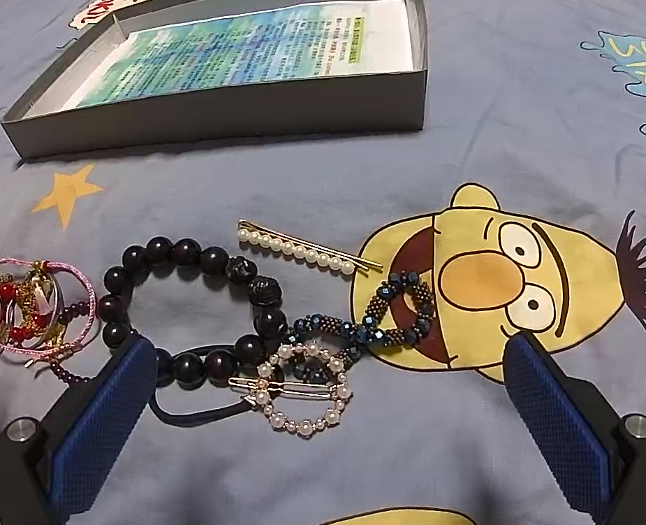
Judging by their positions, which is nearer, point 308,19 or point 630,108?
point 630,108

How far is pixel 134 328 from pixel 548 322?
0.196 meters

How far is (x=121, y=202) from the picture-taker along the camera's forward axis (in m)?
0.222

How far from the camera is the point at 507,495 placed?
0.462ft

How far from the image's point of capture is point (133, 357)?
9.9 cm

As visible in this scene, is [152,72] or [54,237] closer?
[54,237]

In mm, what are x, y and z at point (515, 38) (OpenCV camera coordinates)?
(147, -166, 271)

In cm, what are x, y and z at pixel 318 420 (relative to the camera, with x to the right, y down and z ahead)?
(-0.2, 6.6, 17.0)

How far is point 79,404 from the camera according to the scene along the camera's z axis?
77 millimetres

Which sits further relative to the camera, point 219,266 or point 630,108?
point 630,108

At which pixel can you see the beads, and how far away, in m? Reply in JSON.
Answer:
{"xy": [191, 307], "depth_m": 0.200}

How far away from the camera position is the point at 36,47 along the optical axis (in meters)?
0.388

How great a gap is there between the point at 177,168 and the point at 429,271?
0.475 feet

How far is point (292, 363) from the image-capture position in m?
0.185

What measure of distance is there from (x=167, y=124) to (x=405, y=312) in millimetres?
164

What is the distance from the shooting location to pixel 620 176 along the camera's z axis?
18.5cm

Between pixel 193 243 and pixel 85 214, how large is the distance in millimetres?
84

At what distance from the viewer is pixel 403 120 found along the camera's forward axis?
20.6 centimetres
